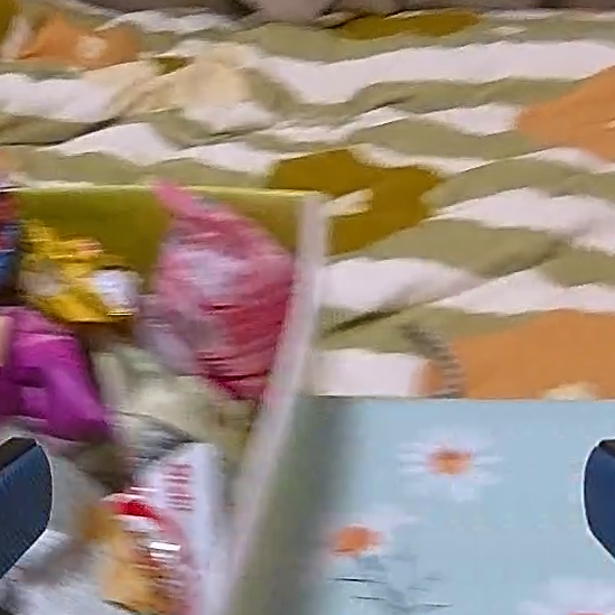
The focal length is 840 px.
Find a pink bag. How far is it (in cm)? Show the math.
Position in the image: (215, 306)
Edges: (186, 372), (231, 211)
Size in the image = √((231 - 186)² + (372 - 211)²) = 167 px
Real size ≈ 8.3 cm
Depth = focal length · real size / size in the image = 840 · 8.3 / 167 = 41.7 cm
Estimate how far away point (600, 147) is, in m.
0.970
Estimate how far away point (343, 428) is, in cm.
46.8
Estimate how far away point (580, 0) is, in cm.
140.5
